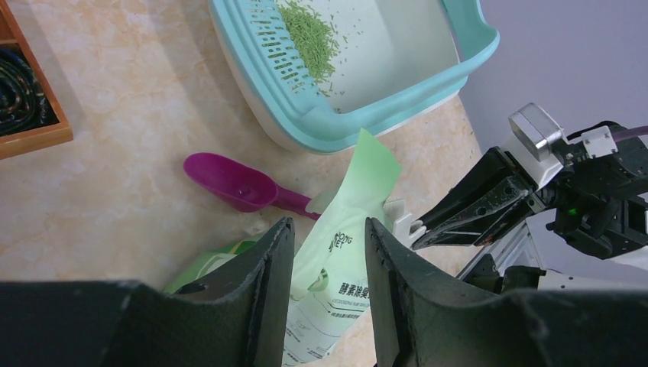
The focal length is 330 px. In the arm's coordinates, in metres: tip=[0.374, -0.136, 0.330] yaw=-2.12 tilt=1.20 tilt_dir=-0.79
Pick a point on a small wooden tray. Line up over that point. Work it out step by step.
Small wooden tray: pixel (19, 143)
Spot straight below the gripper: (196, 254)
Offset right in the picture: about -0.175 m
Offset up in the picture: about 0.094 m
Picture right, in the arm's axes = (cos(yaw), sin(yaw)) = (cos(-2.12), sin(-2.12)) = (-0.522, -0.853)
Picture up, in the arm's axes = (-sin(yaw), cos(yaw)) = (0.853, -0.522)
Move = offset right * picture right + offset up * picture up = -0.175 * (-0.522, -0.853) + 0.094 * (0.853, -0.522) = (0.172, 0.100) m
Goal = tip + move = (0.374, -0.136) + (0.172, 0.100) = (0.546, -0.036) m
Length of the move = sqrt(0.172^2 + 0.100^2) = 0.199 m
Lined up before moving (within 0.02 m)? 0.199 >= 0.02, so no
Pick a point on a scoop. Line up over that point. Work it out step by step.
Scoop: pixel (241, 185)
Spot straight below the gripper: (196, 254)
Offset right in the picture: about 0.045 m
Offset up in the picture: about 0.091 m
Picture right, in the arm's axes = (cos(yaw), sin(yaw)) = (cos(-2.12), sin(-2.12)) = (-0.522, -0.853)
Picture up, in the arm's axes = (-sin(yaw), cos(yaw)) = (0.853, -0.522)
Move = offset right * picture right + offset up * picture up = 0.045 * (-0.522, -0.853) + 0.091 * (0.853, -0.522) = (0.054, -0.086) m
Goal = tip + move = (0.374, -0.136) + (0.054, -0.086) = (0.428, -0.222) m
Length of the move = sqrt(0.054^2 + (-0.086)^2) = 0.102 m
Lined up before moving (within 0.02 m)? 0.102 >= 0.02, so no
